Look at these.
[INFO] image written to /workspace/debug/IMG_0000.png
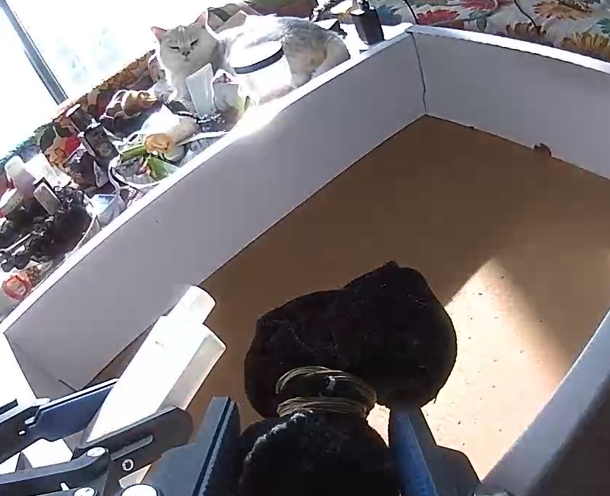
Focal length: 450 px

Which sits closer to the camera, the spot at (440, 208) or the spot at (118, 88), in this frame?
The spot at (440, 208).
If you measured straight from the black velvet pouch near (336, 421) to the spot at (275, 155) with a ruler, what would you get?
About 11.2 in.
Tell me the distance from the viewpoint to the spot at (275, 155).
About 14.4 in.
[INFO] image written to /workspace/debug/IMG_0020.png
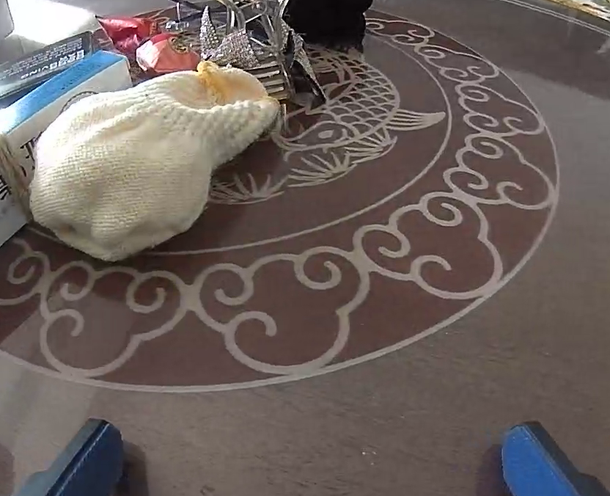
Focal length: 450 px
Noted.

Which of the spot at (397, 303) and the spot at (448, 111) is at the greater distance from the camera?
The spot at (448, 111).
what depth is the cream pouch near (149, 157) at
About 5.5 in.
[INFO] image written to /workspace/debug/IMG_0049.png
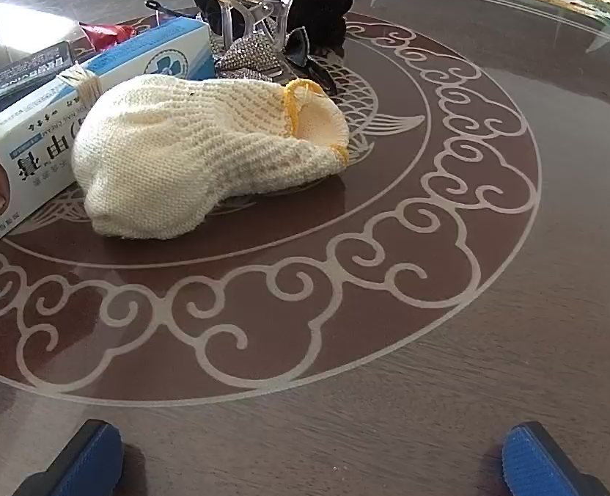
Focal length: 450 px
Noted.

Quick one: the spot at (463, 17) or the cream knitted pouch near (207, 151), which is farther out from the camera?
The spot at (463, 17).
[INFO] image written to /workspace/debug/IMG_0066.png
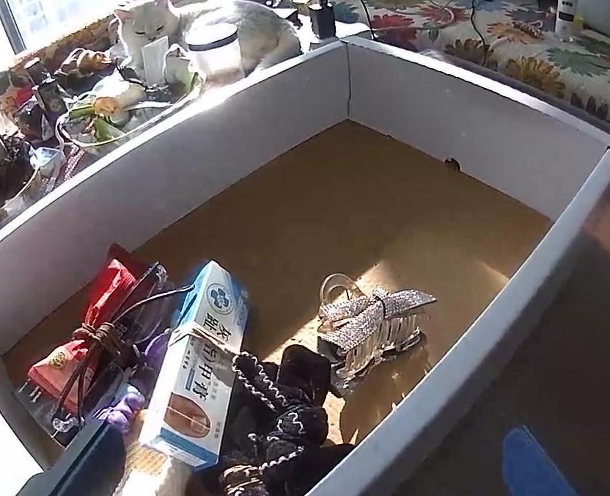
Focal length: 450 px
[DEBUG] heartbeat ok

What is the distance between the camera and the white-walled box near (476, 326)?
About 7.8 in.
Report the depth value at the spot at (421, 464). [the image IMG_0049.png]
About 4.1 in.
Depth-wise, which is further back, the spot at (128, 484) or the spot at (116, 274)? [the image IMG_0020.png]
The spot at (116, 274).
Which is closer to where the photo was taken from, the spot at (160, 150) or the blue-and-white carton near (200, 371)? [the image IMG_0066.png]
The blue-and-white carton near (200, 371).
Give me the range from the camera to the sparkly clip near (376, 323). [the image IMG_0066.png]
About 10.2 in.
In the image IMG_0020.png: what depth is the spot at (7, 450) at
About 4.1 in.
